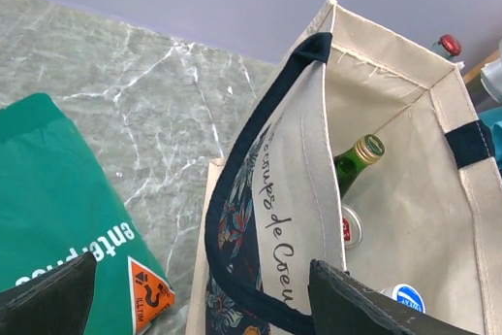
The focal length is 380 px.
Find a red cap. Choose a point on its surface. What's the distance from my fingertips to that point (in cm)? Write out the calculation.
Where the fingertips would meet: at (200, 266), depth ~ 14.9 cm
Red cap: at (448, 41), depth ~ 42.2 cm
Forward = object depth - fingertip depth = 42.2 - 14.9 = 27.3 cm
Right of the fingertips ~ 26.7 cm
Down from the fingertips ~ -21.9 cm
Distance = sqrt(forward**2 + right**2 + down**2) = sqrt(27.3**2 + 26.7**2 + (-21.9)**2) = 44.0 cm
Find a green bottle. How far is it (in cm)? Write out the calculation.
Location: (368, 150)
Opposite edges: (344, 153), (362, 170)
Span in pixels = sqrt((362 - 344)**2 + (170 - 153)**2) = 25 px
Actual span ~ 2.6 cm
Distance = focal length * actual span / span in pixels = 380 * 2.6 / 25 = 39.5 cm
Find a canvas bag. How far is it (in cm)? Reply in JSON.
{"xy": [431, 206], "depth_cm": 34.4}
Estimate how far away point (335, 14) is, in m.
0.309
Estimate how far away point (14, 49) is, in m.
0.472
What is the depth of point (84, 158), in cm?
38.4
